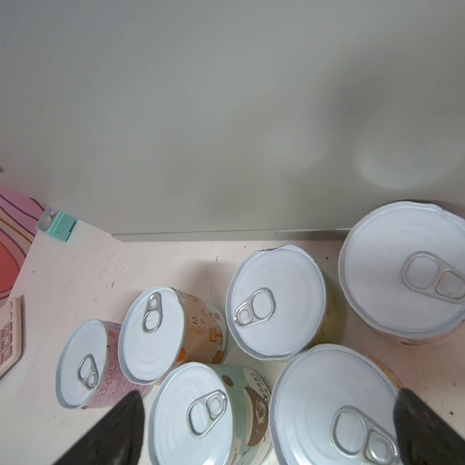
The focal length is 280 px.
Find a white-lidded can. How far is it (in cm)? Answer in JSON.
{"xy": [412, 257], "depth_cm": 15.8}
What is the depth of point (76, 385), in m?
0.258
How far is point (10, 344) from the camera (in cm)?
43.4
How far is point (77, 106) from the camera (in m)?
0.152
